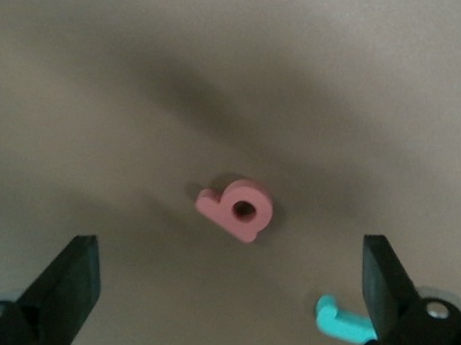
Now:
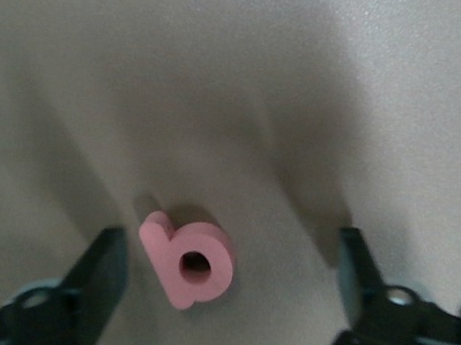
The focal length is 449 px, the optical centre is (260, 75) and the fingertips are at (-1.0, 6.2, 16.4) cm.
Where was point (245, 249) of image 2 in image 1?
[280, 187]
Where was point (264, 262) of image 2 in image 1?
[298, 194]
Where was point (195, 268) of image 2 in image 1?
[245, 212]
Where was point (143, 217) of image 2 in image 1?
[195, 197]
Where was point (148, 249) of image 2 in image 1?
[208, 215]
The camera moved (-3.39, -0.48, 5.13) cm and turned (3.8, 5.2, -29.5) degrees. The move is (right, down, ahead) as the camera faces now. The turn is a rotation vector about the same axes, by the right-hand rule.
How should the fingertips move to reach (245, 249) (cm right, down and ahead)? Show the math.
In image 1: (280, 187)
Lens distortion: small
Corrected for the turn = (280, 187) rotated by (-3.8, -5.2, 29.5) degrees = (174, 203)
Parallax in x = 174 − 245 = -71 px
Pixels from centre = 174 − 260 = -86 px
Depth = (focal length × move right − pixels from centre × move ahead) / parallax = (449 × (-3.39) − (-86) × 5.13) / (-71) = (-1522.11 − (-441.18)) / (-71) = -1080.93 / (-71) = 15.2 cm
Right of the camera = (x − centre x) × depth / focal length = (245 − 260) × 15.2 / 449 = -0.5 cm
Down from the camera = (y − centre y) × depth / focal length = (249 − 75) × 15.2 / 449 = 5.9 cm
Offset = (right, down, depth) − fingertips = (-0.5, 5.9, 15.2) − (-1.0, 6.2, 16.4) = (0.5, -0.3, -1.2) cm
Between the fingers? yes
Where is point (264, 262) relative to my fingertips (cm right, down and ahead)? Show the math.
In image 1: (298, 194)
Lens distortion: small
Corrected for the turn = (298, 194) rotated by (-3.8, -5.2, 29.5) degrees = (187, 219)
Parallax in x = 187 − 264 = -77 px
Pixels from centre = 187 − 260 = -73 px
Depth = (focal length × move right − pixels from centre × move ahead) / parallax = (449 × (-3.39) − (-73) × 5.13) / (-77) = (-1522.11 − (-374.49)) / (-77) = -1147.62 / (-77) = 14.9 cm
Right of the camera = (x − centre x) × depth / focal length = (264 − 260) × 14.9 / 449 = 0.1 cm
Down from the camera = (y − centre y) × depth / focal length = (262 − 75) × 14.9 / 449 = 6.2 cm
Offset = (right, down, depth) − fingertips = (0.1, 6.2, 14.9) − (-1.0, 6.2, 16.4) = (1.1, 0.0, -1.5) cm
Between the fingers? yes
